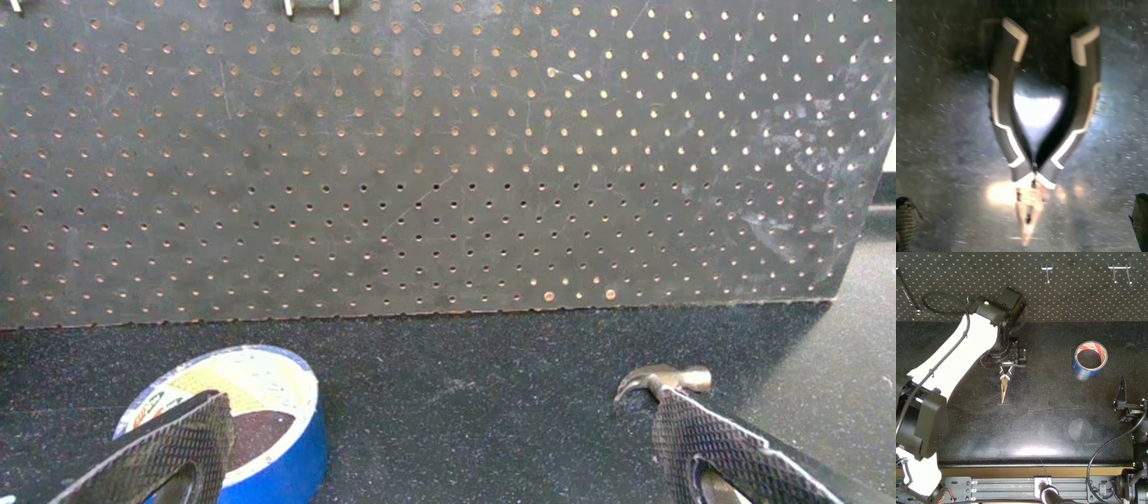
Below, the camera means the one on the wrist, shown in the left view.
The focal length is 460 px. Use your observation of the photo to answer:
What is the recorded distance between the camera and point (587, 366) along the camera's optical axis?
1.100 ft

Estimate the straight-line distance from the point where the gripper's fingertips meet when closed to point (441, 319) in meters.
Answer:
0.285

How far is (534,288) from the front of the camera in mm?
384

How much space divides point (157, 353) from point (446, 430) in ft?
0.748

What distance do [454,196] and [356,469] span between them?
0.196m

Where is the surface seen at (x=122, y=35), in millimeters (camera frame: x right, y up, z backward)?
(-205, 140, -289)

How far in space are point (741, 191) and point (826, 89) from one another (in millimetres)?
89

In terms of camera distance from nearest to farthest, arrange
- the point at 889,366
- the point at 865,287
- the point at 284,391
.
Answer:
1. the point at 284,391
2. the point at 889,366
3. the point at 865,287

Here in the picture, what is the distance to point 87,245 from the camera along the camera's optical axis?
0.341 m

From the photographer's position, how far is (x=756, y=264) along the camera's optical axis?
39.2 centimetres

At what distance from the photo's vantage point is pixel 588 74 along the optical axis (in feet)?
1.043

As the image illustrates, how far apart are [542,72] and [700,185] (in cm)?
15.7

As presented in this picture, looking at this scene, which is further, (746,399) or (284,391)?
(746,399)

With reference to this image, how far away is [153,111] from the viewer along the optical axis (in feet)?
1.009

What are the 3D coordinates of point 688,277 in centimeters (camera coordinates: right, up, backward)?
(20.8, -1.8, -39.2)

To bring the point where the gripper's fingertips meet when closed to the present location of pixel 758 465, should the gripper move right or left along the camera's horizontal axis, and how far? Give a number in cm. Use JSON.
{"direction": "right", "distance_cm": 4.7}

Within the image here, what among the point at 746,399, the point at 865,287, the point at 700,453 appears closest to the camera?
the point at 700,453

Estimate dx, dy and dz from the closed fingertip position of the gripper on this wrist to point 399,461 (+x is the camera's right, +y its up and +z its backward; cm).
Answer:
(-2.7, -8.8, -16.5)

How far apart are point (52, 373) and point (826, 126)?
60.0cm

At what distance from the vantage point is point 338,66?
0.305m

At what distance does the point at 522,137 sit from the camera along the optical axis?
0.331 m

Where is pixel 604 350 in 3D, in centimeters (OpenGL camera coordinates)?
(12.2, -7.2, -35.1)

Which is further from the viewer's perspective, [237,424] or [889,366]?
[889,366]

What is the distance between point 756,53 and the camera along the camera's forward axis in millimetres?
321

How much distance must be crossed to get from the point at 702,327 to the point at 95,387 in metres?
0.458

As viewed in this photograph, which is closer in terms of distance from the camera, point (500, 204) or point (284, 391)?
point (284, 391)

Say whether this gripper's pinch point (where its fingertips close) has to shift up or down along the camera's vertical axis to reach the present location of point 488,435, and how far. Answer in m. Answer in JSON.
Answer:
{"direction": "down", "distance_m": 0.080}
